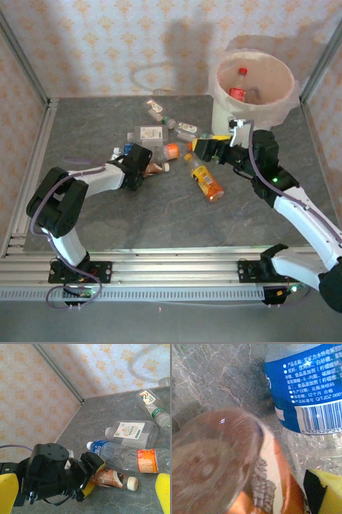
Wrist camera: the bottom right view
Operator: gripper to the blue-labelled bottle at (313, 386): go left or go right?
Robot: right
